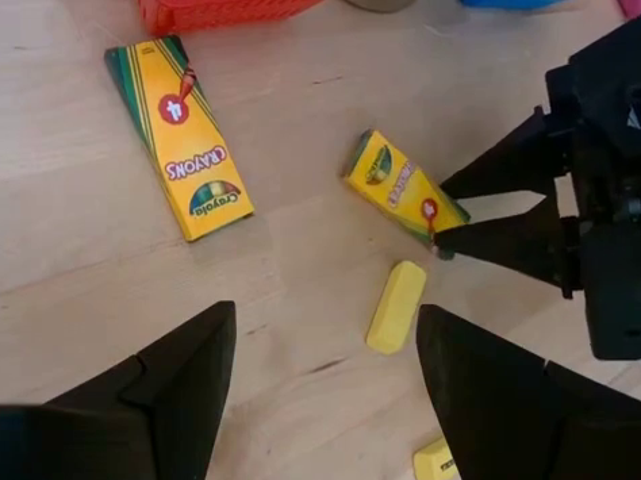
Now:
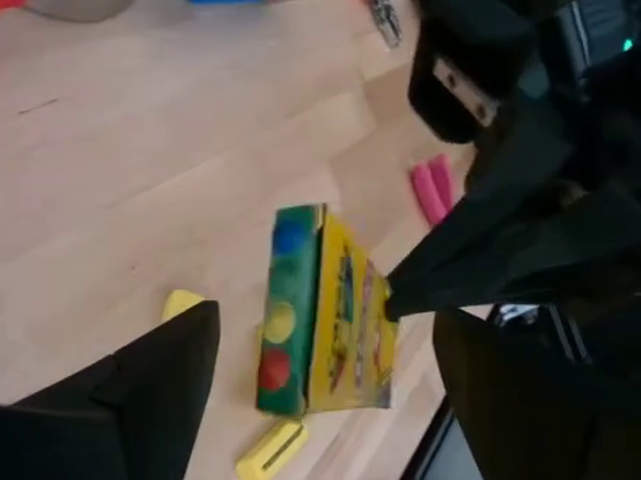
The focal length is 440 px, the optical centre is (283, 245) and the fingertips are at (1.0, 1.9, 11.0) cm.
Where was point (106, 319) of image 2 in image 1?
[342, 276]
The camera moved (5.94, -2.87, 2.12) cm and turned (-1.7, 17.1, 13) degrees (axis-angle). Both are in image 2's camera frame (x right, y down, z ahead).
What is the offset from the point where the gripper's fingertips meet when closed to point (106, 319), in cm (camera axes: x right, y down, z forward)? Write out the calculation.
Same point in image 1: (342, 276)
Lens distortion: small
Without the rotation = (342, 276) rotated by (1.7, -17.1, -13) degrees = (215, 264)
Shift in x = 215 − 106 = 109 px
Pixels from centre = 215 − 283 = -68 px
Depth = (focal length × move right − pixels from centre × move ahead) ÷ shift = (440 × 5.94 − (-68) × 2.12) ÷ 109 = (2613.6 − (-144.16)) ÷ 109 = 2757.76 ÷ 109 = 25.3 cm
Right of the camera ≈ -10.3 cm
Down from the camera ≈ 4.3 cm
From the fingertips = (right, down, depth) − fingertips = (-10.3, 4.3, 25.3) − (1.0, 1.9, 11.0) = (-11.3, 2.4, 14.3) cm
Between the fingers? no
